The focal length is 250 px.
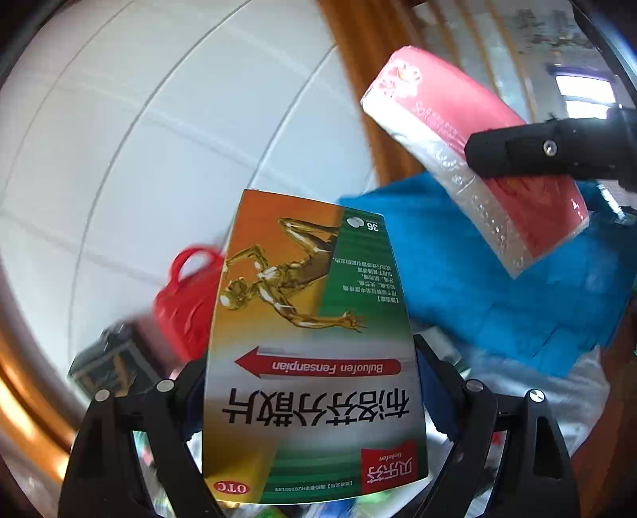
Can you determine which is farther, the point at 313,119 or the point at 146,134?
the point at 313,119

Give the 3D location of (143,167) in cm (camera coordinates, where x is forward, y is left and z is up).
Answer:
(50.5, 47.9, 28.2)

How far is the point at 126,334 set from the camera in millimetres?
482

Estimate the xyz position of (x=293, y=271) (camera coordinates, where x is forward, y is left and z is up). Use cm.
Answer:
(10.5, 1.0, -0.1)

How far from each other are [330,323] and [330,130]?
0.898 meters

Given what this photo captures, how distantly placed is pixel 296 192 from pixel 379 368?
2.526 ft

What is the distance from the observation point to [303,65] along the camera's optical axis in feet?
2.221

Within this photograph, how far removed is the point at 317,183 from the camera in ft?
2.727

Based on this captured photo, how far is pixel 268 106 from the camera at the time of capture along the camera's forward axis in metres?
0.661

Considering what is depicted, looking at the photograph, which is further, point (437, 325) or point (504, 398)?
point (437, 325)

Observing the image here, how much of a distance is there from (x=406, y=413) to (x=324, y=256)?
7.8 centimetres

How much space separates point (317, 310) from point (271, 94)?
833 millimetres

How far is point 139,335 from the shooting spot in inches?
21.12

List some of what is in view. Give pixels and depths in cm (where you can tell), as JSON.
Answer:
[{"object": "handle", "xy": [174, 269], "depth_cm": 50.8}, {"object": "white tiled wall", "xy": [159, 152], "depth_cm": 52.0}, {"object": "blue plastic crate", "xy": [498, 287], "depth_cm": 28.8}, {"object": "dark gift box", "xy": [108, 359]}, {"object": "flat medicine box", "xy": [311, 347], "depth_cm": 8.8}]

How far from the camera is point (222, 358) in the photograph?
0.078 meters

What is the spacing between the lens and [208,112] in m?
0.566

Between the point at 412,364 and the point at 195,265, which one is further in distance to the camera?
the point at 195,265

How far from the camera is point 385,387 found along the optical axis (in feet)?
0.277
